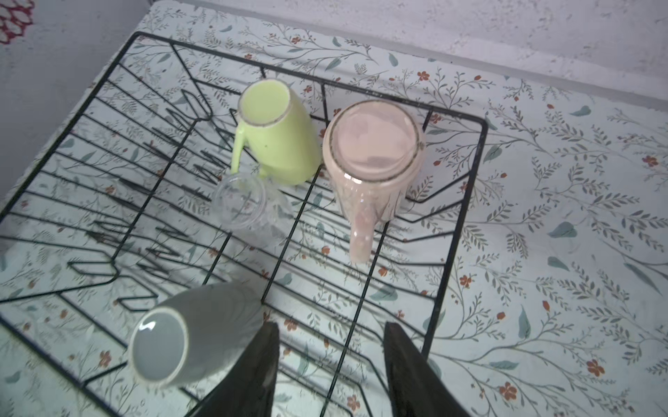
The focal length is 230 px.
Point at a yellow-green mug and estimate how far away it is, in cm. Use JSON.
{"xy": [275, 125], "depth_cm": 22.7}
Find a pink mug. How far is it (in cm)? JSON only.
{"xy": [374, 138], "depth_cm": 19.2}
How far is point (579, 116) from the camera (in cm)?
32.3
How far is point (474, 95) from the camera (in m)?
0.353
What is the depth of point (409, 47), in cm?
41.0
